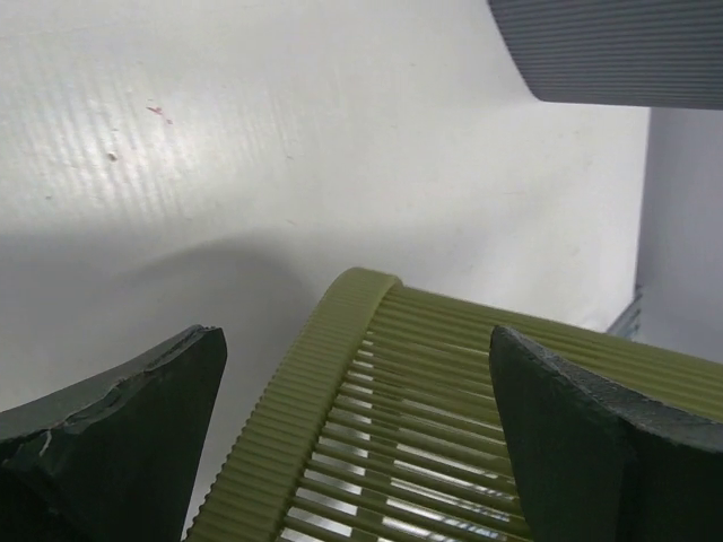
Input: Give me the depth of the spot at pixel (515, 137). No need to be exact. Answer in a sentence.
Output: In this image, the depth of the spot at pixel (515, 137) is roughly 415 millimeters.
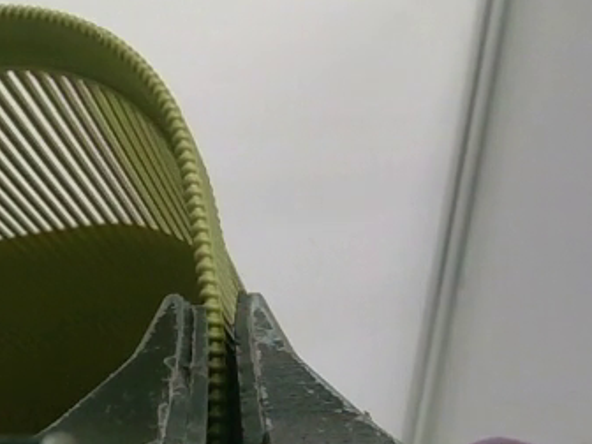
Input: Give me the depth of the spot at pixel (289, 418). No need to be exact. Answer in a sentence.
Output: In this image, the depth of the spot at pixel (289, 418) is roughly 86 millimeters.
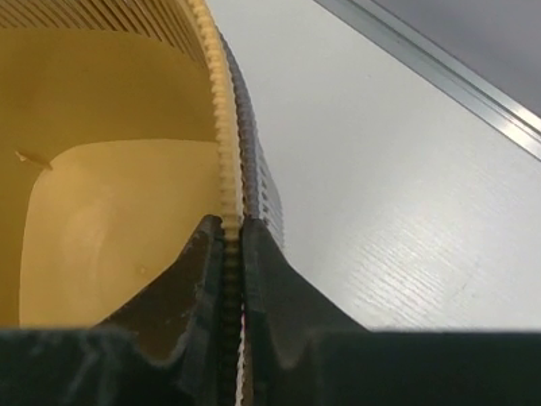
Input: Give me the depth of the spot at pixel (498, 177). No need to be exact. Answer in a sentence.
Output: In this image, the depth of the spot at pixel (498, 177) is roughly 484 millimeters.
